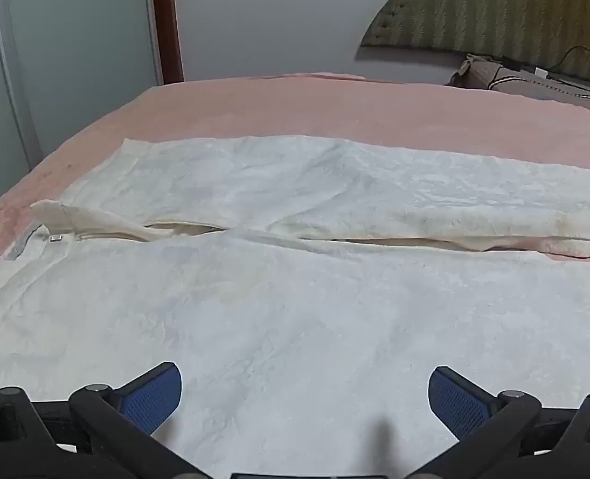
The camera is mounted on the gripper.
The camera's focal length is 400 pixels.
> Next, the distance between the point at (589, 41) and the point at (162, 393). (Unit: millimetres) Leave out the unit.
1691
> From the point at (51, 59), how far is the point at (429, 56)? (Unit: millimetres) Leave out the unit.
1233
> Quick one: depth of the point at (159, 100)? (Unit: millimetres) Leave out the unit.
631
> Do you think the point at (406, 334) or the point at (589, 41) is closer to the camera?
point at (406, 334)
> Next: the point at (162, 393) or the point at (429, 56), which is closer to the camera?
point at (162, 393)
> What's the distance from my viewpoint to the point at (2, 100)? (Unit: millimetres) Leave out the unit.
689
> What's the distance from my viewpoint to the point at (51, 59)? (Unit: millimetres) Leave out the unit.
846
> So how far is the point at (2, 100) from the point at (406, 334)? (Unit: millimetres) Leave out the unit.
945
